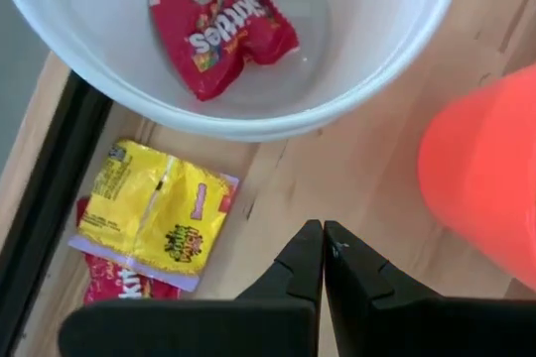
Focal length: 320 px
How far back from the lens is the orange cup? [cm] Roughly is fine. Spell it out.
Answer: sixteen centimetres
I'm curious how wide the yellow candy packet seen at column 160, row 201 is. [cm] Roughly is fine. Spell it out.
Answer: eight centimetres
Quick one: depth of the red candy seen at column 219, row 34? [cm] Roughly is fine. Spell it out.
Answer: eighteen centimetres
